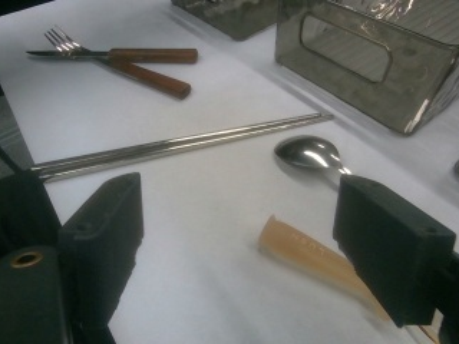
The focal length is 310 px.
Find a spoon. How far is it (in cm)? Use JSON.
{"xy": [306, 152], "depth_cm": 23.0}
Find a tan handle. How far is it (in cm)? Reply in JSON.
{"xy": [138, 55], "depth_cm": 33.3}
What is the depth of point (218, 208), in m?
0.215
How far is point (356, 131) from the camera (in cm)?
25.0
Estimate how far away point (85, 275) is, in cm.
6.6
